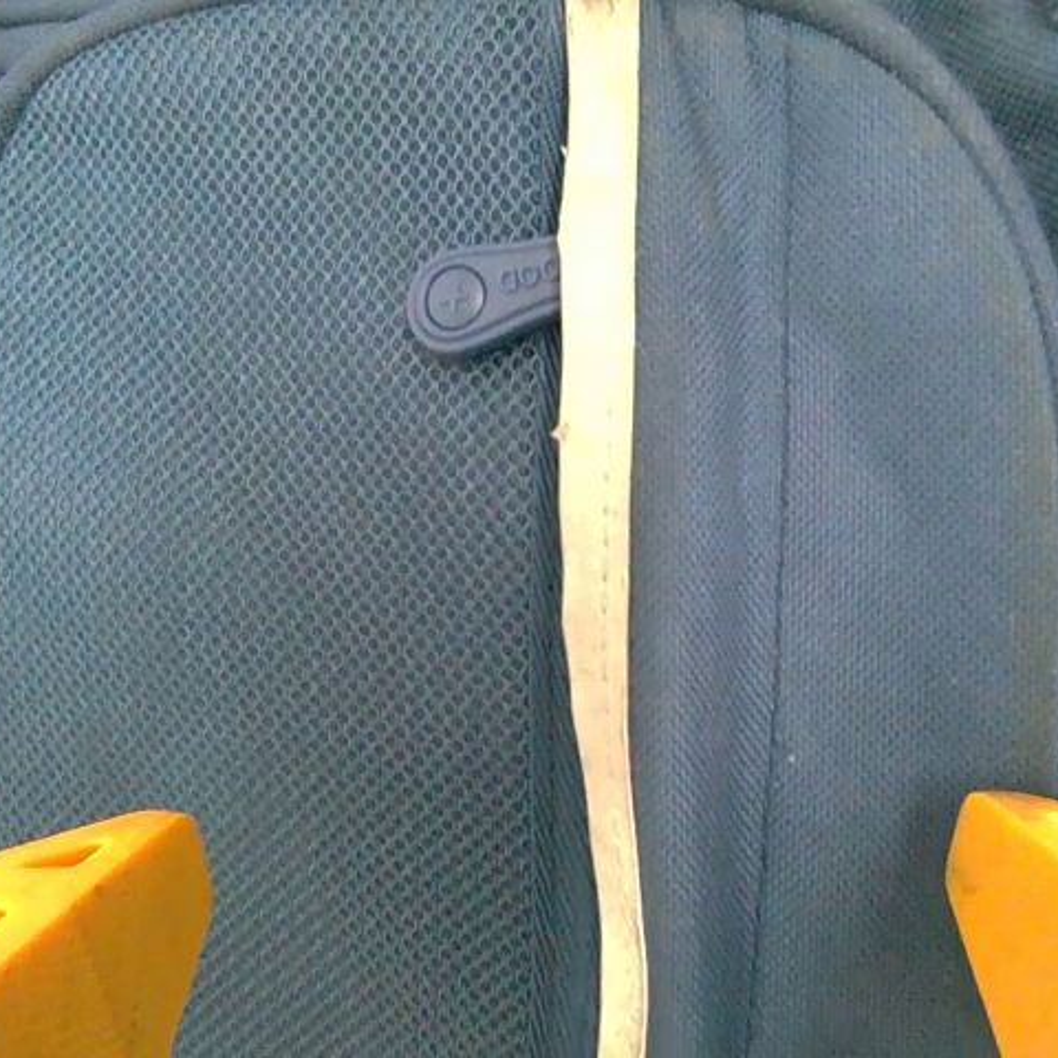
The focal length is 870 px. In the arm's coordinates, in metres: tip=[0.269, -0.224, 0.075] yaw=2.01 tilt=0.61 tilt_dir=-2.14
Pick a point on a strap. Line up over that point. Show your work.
Strap: pixel (602, 534)
Going straight down, the gripper lands at: (605, 828)
Offset right in the image ≈ 0.001 m
Offset up in the image ≈ 0.035 m
Image right, in the arm's axes = (cos(yaw), sin(yaw)) = (cos(2.01), sin(2.01)) = (-0.425, 0.905)
Image up, in the arm's axes = (-sin(yaw), cos(yaw)) = (-0.905, -0.425)
Move = offset right * image right + offset up * image up = 0.001 * (-0.425, 0.905) + 0.035 * (-0.905, -0.425) = (-0.032, -0.014) m
Goal = tip + move = (0.269, -0.224) + (-0.032, -0.014) = (0.237, -0.238) m
Distance to move = sqrt((-0.032)^2 + (-0.014)^2) = 0.035 m
Lined up already (within 0.02 m)? 0.035 >= 0.02, so no
